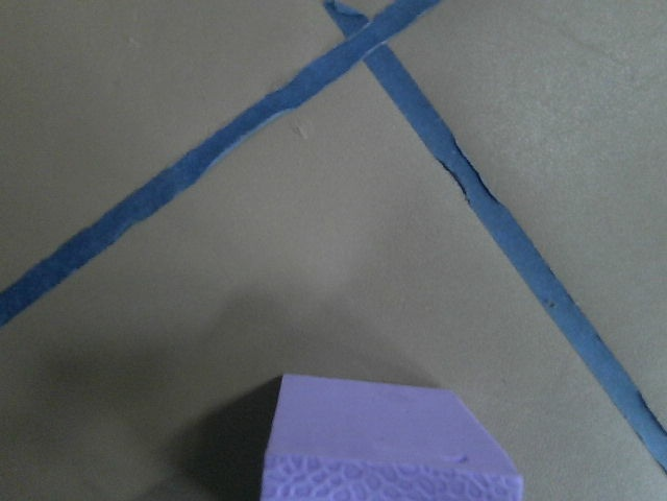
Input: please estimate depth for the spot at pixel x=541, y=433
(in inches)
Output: I'd say 6.9 in.
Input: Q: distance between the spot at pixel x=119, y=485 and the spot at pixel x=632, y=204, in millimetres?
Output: It's about 209 mm.
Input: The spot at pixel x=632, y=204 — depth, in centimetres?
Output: Somewhere near 17.2 cm.
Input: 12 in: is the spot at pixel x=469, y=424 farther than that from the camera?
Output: No.
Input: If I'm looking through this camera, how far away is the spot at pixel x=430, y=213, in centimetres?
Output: The depth is 17.0 cm.
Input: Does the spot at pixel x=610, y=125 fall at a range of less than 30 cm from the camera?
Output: Yes.
